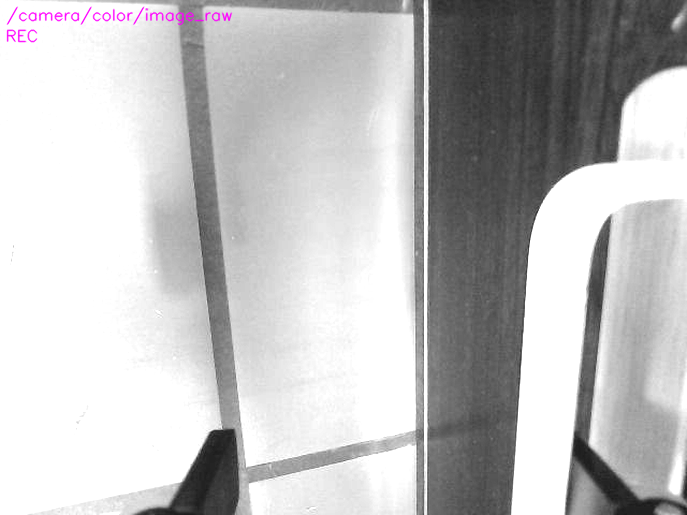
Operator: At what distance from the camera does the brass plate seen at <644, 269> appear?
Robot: 0.13 meters
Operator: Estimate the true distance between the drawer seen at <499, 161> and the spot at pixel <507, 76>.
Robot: 0.03 meters
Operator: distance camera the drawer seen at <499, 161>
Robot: 0.20 meters
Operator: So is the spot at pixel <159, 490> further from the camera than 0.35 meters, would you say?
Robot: Nope
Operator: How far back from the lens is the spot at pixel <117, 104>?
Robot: 0.21 meters
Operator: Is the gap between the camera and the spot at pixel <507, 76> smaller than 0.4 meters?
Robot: Yep
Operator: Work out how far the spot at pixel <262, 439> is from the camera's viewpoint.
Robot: 0.27 meters
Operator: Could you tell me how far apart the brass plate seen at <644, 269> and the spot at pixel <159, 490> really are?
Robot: 0.25 meters
